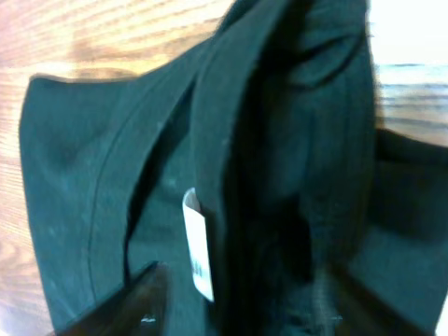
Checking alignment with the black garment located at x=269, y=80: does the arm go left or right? Right
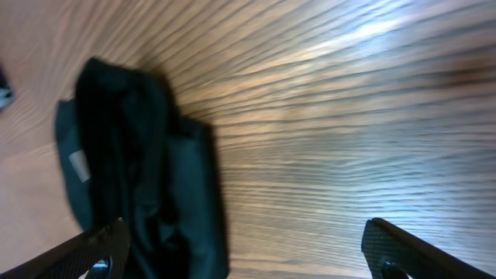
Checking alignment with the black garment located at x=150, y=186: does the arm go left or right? Left
